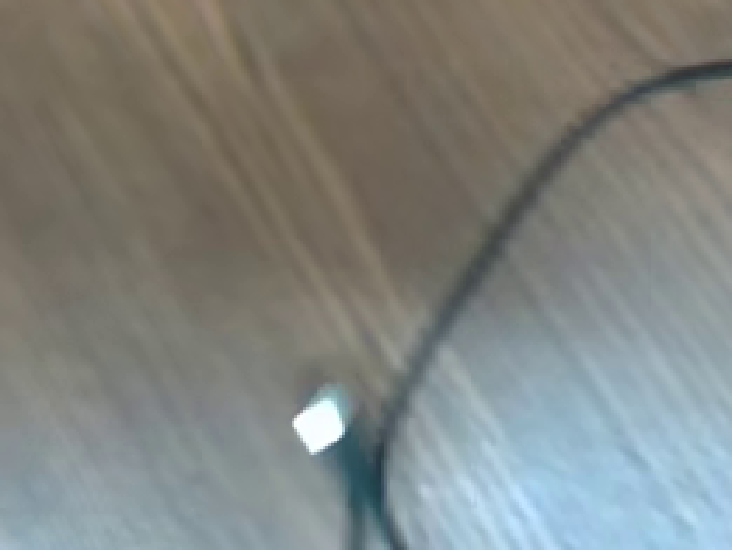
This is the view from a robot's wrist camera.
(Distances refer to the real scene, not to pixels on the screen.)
1. I'd like to know the distance between the point at (x=545, y=340) and the point at (x=122, y=79). A rough figure will do.
~18 centimetres
2. In this picture, how far from the camera is the point at (x=509, y=293)? A rough figure will do.
~32 centimetres
3. How far into the scene is the point at (x=545, y=340), counting from the camera? A rough figure will do.
~31 centimetres
4. distance camera the point at (x=551, y=51)
A rough figure will do.
~31 centimetres
5. How far is the point at (x=281, y=211) from where the picture was taken? A rough figure will do.
~32 centimetres
6. Compute the depth of the point at (x=332, y=422) in camera coordinates. A rough figure will do.
~32 centimetres
